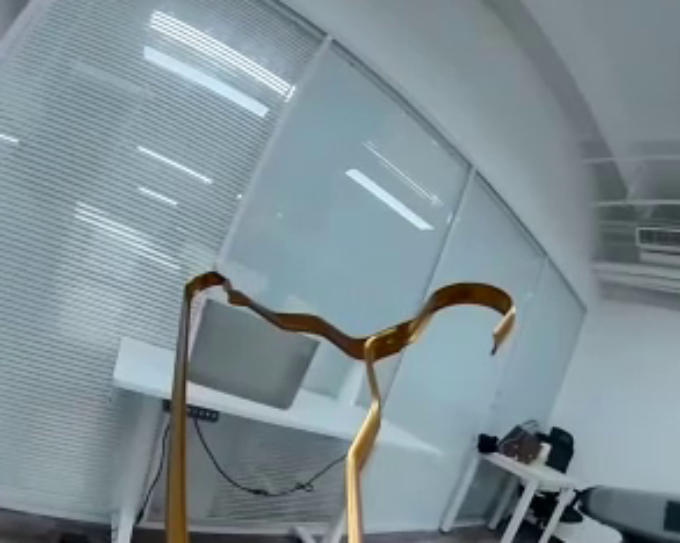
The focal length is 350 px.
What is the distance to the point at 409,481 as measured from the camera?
1.915m

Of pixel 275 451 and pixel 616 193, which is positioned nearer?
pixel 275 451

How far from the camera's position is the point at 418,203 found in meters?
1.925

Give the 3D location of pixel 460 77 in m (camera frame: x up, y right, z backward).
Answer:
(1.205, 0.692, -2.082)

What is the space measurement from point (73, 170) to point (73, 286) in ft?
1.339

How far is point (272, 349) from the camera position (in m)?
0.966

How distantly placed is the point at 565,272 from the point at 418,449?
2449mm

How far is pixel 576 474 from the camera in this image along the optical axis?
8.187 ft

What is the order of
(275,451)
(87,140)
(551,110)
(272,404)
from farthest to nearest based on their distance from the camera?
(551,110), (275,451), (87,140), (272,404)

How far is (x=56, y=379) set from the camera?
1.054 meters

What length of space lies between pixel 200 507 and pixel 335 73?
2.103 metres

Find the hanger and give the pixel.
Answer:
(353, 479)

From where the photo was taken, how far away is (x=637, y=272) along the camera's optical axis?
2.738m

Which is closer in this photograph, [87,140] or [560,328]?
[87,140]

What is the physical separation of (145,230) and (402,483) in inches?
76.94

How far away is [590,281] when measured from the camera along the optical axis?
313.8 cm

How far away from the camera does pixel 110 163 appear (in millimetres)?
1202

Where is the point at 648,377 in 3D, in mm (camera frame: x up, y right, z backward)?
(-774, 2907, -2523)
